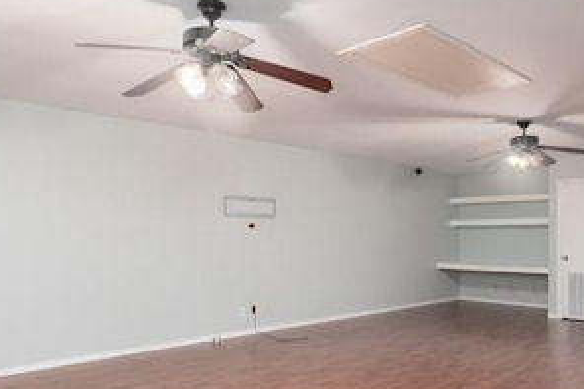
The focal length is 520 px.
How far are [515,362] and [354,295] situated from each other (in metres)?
3.23

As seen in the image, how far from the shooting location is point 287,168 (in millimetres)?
7202

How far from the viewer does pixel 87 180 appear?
5.45 metres

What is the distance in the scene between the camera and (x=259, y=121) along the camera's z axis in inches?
227

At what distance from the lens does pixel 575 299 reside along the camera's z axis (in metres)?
7.55

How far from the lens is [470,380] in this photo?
4451 millimetres

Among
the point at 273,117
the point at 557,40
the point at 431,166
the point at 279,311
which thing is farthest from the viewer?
the point at 431,166

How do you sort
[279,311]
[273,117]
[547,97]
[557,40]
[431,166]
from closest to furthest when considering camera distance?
[557,40]
[547,97]
[273,117]
[279,311]
[431,166]

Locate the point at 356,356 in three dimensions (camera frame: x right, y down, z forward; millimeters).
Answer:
(695, 1730, 5433)

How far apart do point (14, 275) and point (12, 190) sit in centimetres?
78

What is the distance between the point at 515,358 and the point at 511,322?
2280 millimetres

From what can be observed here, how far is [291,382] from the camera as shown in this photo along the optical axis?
4517 mm

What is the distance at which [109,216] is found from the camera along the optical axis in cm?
556

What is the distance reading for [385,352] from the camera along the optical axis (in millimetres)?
5594

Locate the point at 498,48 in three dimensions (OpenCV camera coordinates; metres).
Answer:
(1.33, -0.93, 3.33)

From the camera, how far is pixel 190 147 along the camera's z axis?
6233 millimetres

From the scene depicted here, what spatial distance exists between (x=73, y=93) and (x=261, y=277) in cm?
324

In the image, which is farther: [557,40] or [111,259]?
[111,259]

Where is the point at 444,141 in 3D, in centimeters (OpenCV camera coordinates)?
(196, -66, 656)

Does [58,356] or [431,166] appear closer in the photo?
[58,356]

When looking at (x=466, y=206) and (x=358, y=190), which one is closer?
(x=358, y=190)

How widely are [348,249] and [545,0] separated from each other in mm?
5653

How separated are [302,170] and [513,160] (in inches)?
113
